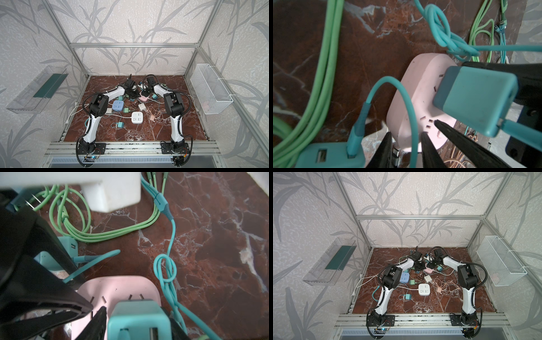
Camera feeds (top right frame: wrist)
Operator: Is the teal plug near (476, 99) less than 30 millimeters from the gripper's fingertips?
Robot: no
